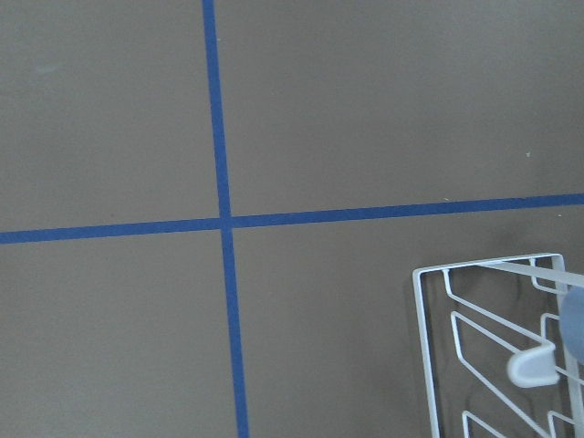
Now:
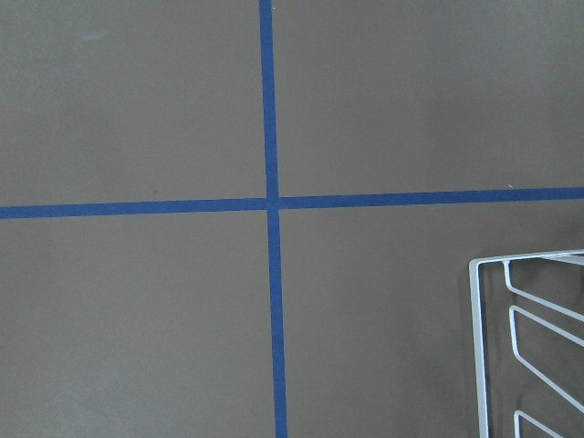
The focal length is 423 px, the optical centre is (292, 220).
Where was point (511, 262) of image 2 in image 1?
[450, 270]
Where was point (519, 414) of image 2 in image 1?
[467, 415]
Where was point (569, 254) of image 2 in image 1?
[504, 261]
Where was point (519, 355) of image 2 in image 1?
[463, 359]
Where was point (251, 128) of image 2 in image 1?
[202, 152]
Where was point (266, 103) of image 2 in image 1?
[216, 129]
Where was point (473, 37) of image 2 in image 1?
[406, 63]
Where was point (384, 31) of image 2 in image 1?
[325, 59]
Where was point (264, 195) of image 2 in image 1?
[217, 215]
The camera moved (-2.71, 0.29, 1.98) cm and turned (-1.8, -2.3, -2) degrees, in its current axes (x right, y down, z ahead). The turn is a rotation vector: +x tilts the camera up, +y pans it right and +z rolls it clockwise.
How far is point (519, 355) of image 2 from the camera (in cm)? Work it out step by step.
Match in image 1: (463, 359)
Lens distortion: small
Without the rotation = (463, 359) rotated by (1.8, 2.3, 2) degrees = (476, 353)
Parallax in x = 476 - 519 = -43 px
Pixels from centre = 476 - 292 = 184 px
Depth = (focal length * move right - pixels from centre * move ahead) / parallax = (423 * (-2.71) - 184 * 1.98) / (-43) = (-1146.33 - 364.32) / (-43) = -1510.65 / (-43) = 35.1 cm
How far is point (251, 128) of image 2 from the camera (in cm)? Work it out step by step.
Match in image 1: (202, 152)
Lens distortion: small
Without the rotation = (202, 152) rotated by (1.8, 2.3, 2) degrees = (222, 136)
Parallax in x = 222 - 251 = -29 px
Pixels from centre = 222 - 292 = -70 px
Depth = (focal length * move right - pixels from centre * move ahead) / parallax = (423 * (-2.71) - (-70) * 1.98) / (-29) = (-1146.33 - (-138.6)) / (-29) = -1007.73 / (-29) = 34.7 cm
